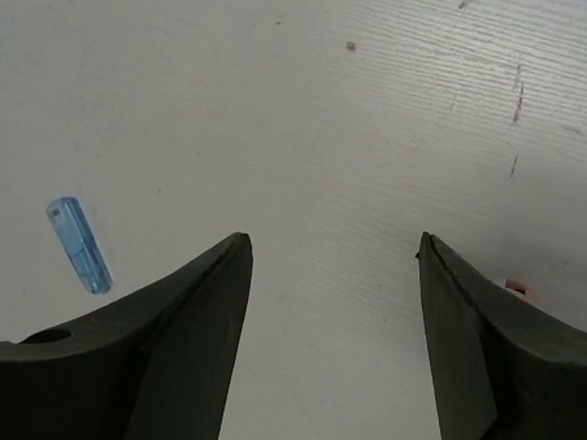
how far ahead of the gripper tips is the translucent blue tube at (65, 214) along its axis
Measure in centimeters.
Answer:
16.3 cm
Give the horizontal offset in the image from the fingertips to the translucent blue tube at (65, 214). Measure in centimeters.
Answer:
23.4 cm left
